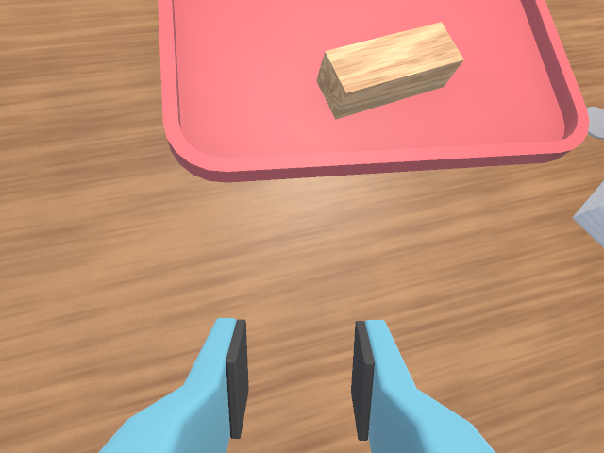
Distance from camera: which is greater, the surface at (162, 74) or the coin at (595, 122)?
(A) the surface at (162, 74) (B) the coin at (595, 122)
B
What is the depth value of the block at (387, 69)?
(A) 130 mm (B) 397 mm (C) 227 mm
C
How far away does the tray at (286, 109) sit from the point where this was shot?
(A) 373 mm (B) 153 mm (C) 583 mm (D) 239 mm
D
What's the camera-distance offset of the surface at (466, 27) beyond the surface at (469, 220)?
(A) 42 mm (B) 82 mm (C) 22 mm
A
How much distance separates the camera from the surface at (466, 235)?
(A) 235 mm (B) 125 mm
A
